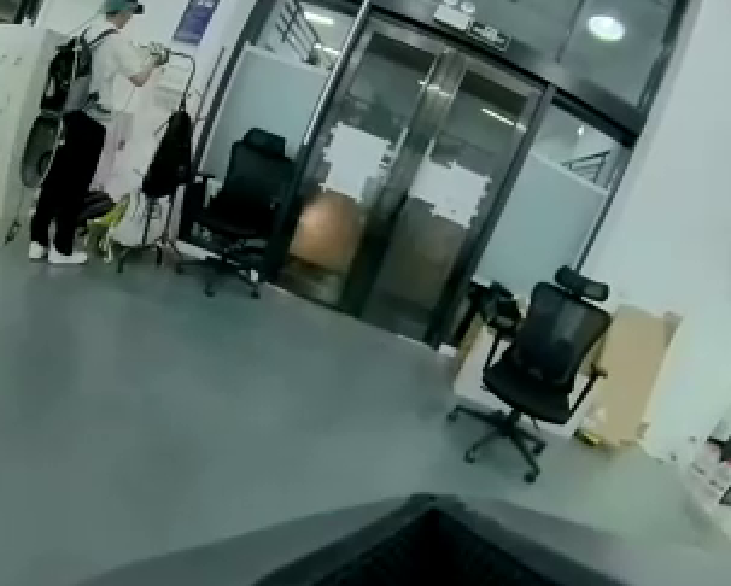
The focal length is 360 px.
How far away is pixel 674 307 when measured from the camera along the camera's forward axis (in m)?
2.405

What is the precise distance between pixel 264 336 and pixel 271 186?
1.325 m

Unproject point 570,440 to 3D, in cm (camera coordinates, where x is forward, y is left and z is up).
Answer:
(246.8, -161.4, -119.1)

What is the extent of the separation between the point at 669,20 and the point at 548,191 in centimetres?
226.4

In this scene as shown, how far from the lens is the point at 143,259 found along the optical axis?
115.11 inches

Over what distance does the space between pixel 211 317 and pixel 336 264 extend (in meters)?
1.317

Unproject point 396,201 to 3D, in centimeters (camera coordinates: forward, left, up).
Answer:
(326.2, -27.0, 83.5)

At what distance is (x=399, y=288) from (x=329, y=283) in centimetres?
66.2

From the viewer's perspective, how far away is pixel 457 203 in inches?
125.74

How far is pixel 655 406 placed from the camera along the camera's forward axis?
2515 millimetres

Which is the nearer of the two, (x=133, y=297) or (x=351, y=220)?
(x=133, y=297)

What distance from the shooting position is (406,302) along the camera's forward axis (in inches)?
135.70

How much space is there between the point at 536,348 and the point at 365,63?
2839 millimetres

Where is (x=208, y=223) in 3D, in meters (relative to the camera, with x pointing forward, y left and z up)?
(2.977, 1.298, 0.577)

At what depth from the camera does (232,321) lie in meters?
2.538

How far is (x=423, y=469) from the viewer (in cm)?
168.8

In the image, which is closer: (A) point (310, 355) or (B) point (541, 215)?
(A) point (310, 355)

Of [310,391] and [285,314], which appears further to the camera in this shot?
[285,314]

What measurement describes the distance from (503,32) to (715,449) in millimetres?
4348

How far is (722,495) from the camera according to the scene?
1936 mm

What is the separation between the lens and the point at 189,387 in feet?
5.582
